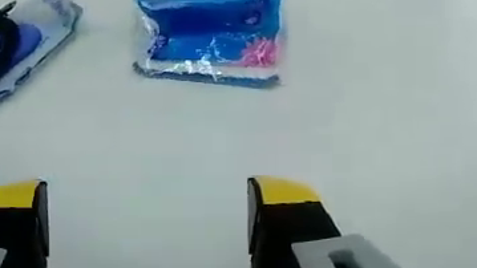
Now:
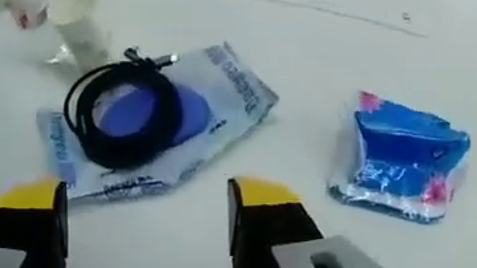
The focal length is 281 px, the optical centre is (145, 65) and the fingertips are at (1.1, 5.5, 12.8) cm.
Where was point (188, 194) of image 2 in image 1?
[25, 95]
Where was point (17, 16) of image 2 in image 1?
out of view
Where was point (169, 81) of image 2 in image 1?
[14, 22]
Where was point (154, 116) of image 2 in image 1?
[0, 47]
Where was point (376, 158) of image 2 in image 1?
[175, 34]
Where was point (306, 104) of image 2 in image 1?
[121, 12]
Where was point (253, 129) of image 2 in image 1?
[70, 37]
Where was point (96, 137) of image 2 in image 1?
out of view
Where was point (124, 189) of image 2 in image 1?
out of view
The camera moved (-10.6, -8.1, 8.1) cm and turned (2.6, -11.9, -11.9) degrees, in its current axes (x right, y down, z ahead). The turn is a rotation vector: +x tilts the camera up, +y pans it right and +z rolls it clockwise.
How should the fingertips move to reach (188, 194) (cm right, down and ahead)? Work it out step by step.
Match in image 1: (25, 95)
Lens distortion: too large to triangulate
Estimated depth ≈ 20.7 cm
Right of the camera ≈ 3.4 cm
Down from the camera ≈ 10.4 cm
Offset = (right, down, depth) - fingertips = (3.4, 10.4, 20.7) - (1.1, 5.5, 12.8) = (2.3, 4.9, 7.9) cm
Between the fingers? no
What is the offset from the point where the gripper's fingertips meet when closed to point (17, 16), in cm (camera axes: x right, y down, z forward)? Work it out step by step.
Match in image 1: out of view, so can't triangulate
Estimated depth ≈ 30.7 cm
Right of the camera ≈ -15.1 cm
Down from the camera ≈ -5.8 cm
Offset = (right, down, depth) - fingertips = (-15.1, -5.8, 30.7) - (1.1, 5.5, 12.8) = (-16.2, -11.3, 17.9) cm
Between the fingers? no
